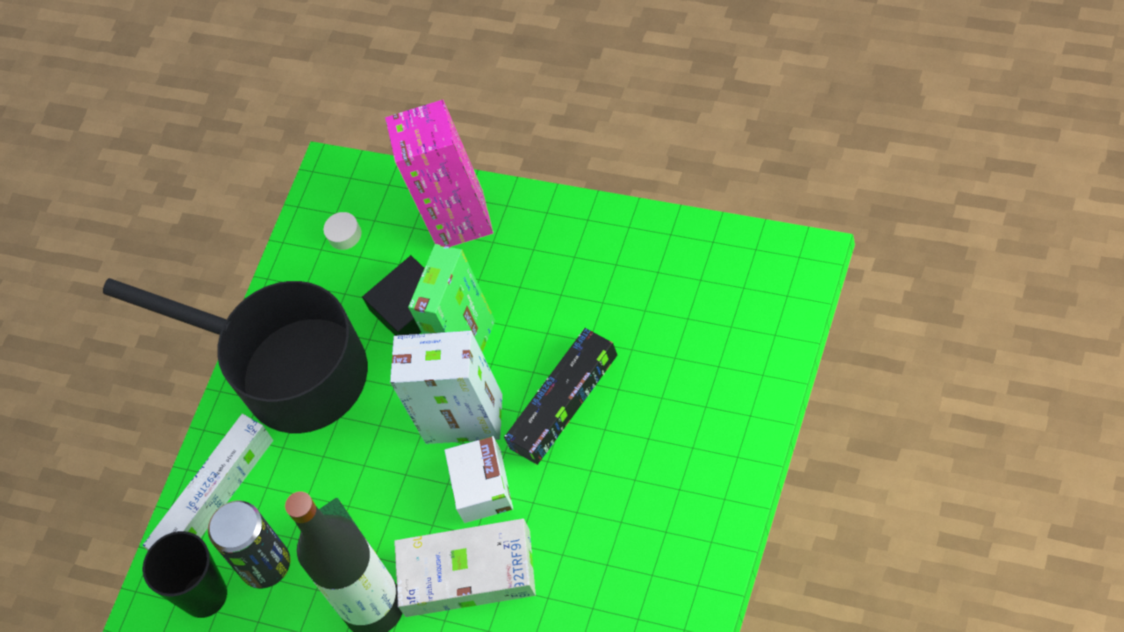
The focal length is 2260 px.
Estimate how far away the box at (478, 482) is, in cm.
274.2
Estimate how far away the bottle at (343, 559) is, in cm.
249.6
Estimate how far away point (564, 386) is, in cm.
275.4
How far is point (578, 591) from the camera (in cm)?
265.8
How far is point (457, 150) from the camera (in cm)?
275.5
